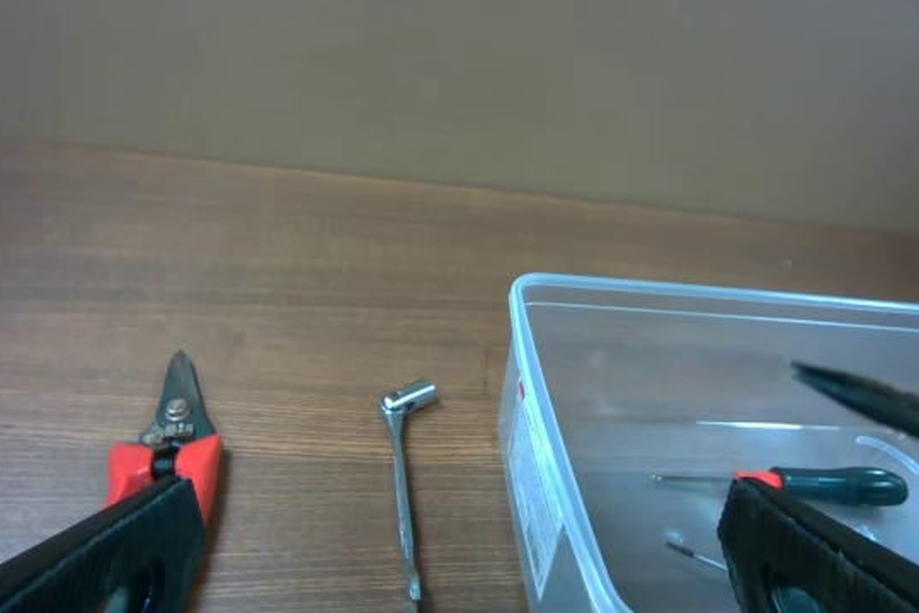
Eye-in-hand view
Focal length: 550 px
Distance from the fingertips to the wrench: 23.4 cm.
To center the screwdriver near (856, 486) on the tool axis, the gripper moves 22.2 cm to the right and 15.5 cm down.
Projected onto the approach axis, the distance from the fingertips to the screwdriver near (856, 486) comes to 16.4 cm.
